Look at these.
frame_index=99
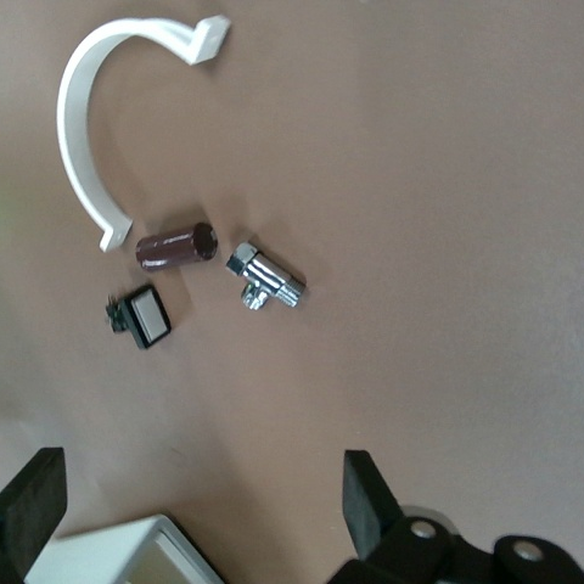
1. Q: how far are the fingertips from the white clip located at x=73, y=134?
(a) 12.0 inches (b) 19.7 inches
a
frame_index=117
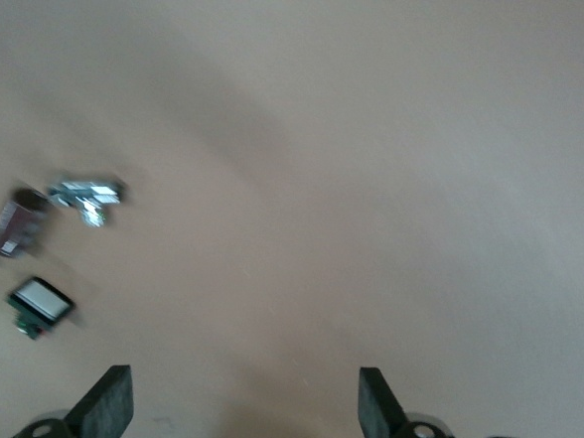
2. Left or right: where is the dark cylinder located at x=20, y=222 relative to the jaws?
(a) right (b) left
b
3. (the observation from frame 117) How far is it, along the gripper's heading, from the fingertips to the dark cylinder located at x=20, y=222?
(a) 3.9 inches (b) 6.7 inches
b
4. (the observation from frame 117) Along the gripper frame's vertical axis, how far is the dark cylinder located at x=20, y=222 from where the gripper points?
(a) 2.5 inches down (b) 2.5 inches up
b
